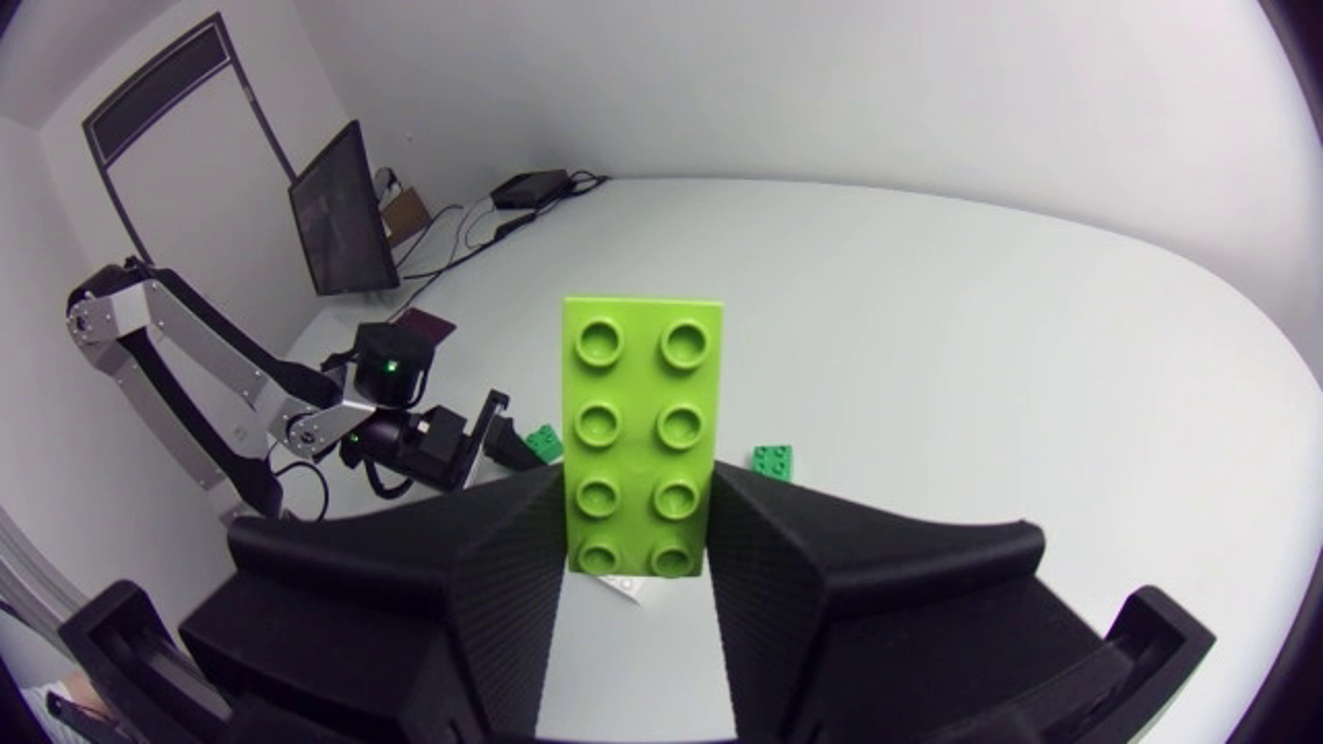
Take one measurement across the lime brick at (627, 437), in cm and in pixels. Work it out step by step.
True size ≈ 3.2 cm
Opposite edges: (563, 437), (714, 437)
Size in pixels = 714 − 563 = 151 px
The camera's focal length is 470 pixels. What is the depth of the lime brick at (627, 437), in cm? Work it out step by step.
Distance = focal length × true size ÷ size in pixels = 470 × 3.2 ÷ 151 = 10.0 cm
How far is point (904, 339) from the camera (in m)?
0.416
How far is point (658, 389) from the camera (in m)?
0.096
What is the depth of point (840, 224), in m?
0.610
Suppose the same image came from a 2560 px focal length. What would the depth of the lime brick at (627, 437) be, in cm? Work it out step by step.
Distance = focal length × true size ÷ size in pixels = 2560 × 3.2 ÷ 151 = 54.3 cm
